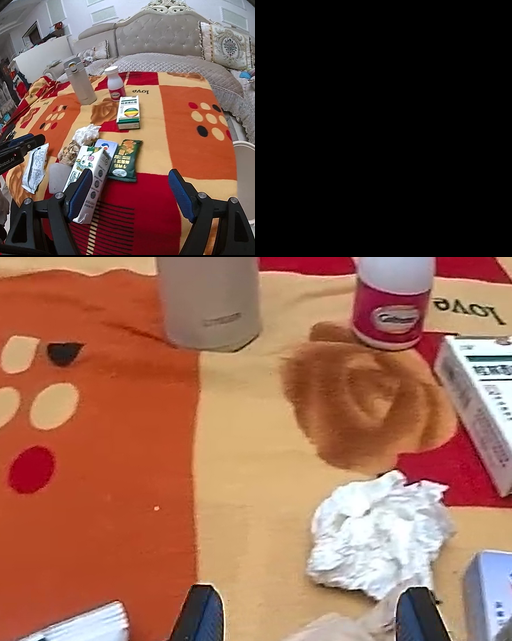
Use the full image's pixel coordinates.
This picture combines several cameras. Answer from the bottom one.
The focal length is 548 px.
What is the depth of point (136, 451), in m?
0.282
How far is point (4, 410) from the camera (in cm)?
29.8
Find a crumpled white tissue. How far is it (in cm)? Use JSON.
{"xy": [378, 537], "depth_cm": 22.4}
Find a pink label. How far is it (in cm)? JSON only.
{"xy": [390, 313], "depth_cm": 33.1}
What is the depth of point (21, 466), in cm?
27.0
